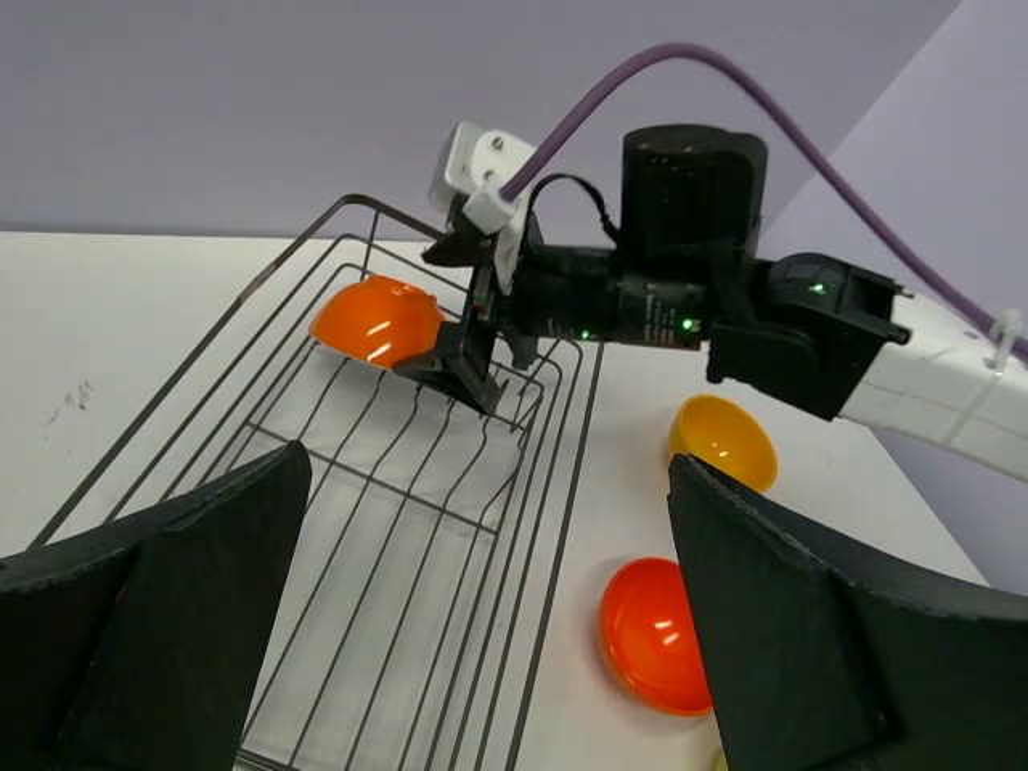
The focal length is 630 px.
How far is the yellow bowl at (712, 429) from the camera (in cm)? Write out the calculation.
Actual size ≈ 10.6 cm
Opposite edges: (677, 418), (776, 459)
Size in the image = √((776 − 677)² + (459 − 418)²) = 107 px
Distance = focal length × actual size ÷ size in the image = 630 × 10.6 ÷ 107 = 62.4 cm
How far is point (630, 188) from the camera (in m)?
0.316
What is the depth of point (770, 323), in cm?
31.2
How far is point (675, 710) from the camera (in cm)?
42.7
